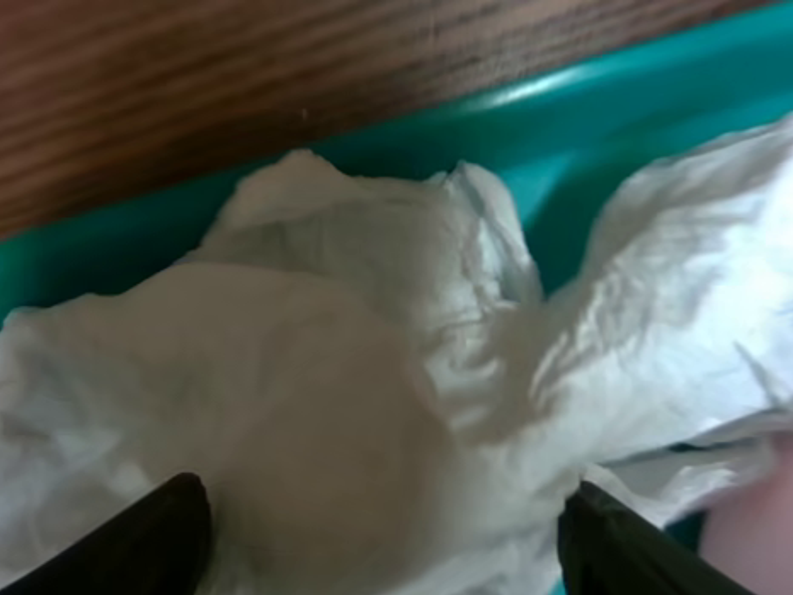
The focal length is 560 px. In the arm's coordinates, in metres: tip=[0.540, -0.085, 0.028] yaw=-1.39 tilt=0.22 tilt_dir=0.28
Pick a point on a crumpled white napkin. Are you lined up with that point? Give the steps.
Crumpled white napkin: at (402, 356)
Going straight down, the gripper lands at: (382, 503)
Gap right in the image ≈ 0.004 m
Gap up in the image ≈ 0.026 m
Image right, in the arm's axes = (cos(yaw), sin(yaw)) = (cos(-1.39), sin(-1.39)) = (0.180, -0.984)
Image up, in the arm's axes = (-sin(yaw), cos(yaw)) = (0.984, 0.180)
Move = gap right * image right + gap up * image up = 0.004 * (0.180, -0.984) + 0.026 * (0.984, 0.180) = (0.026, 0.001) m
Goal = tip + move = (0.540, -0.085) + (0.026, 0.001) = (0.566, -0.084) m
Length of the move = sqrt(0.026^2 + 0.001^2) = 0.026 m
Lined up (within 0.02 m)? 0.026 >= 0.02, so no
